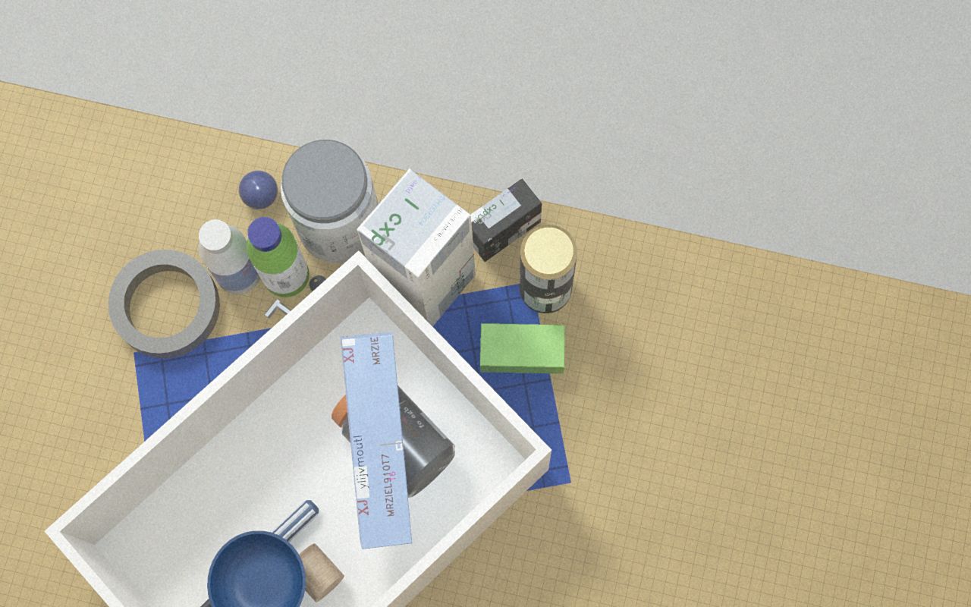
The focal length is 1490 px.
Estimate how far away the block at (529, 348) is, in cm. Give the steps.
Actual size ≈ 8.2 cm
Opposite edges: (480, 347), (563, 349)
Size in pixels = √((563 - 480)² + (349 - 347)²) = 83 px
Depth = focal length · actual size / size in pixels = 1490 · 8.2 / 83 = 147.2 cm
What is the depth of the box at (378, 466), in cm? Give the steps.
Actual size ≈ 19.5 cm
Opposite edges: (366, 334), (386, 545)
Size in pixels = √((386 - 366)² + (545 - 334)²) = 212 px
Depth = focal length · actual size / size in pixels = 1490 · 19.5 / 212 = 137.1 cm
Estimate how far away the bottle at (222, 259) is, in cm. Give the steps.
Actual size ≈ 4.3 cm
Opposite edges: (209, 269), (246, 244)
Size in pixels = √((246 - 209)² + (269 - 244)²) = 45 px
Depth = focal length · actual size / size in pixels = 1490 · 4.3 / 45 = 142.4 cm
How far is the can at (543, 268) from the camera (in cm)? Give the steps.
Actual size ≈ 5.1 cm
Opposite edges: (520, 268), (574, 268)
Size in pixels = 574 - 520 = 54 px
Depth = focal length · actual size / size in pixels = 1490 · 5.1 / 54 = 140.7 cm
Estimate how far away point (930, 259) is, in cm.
239.4
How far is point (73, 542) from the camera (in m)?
1.35
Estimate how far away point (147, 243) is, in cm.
153.1
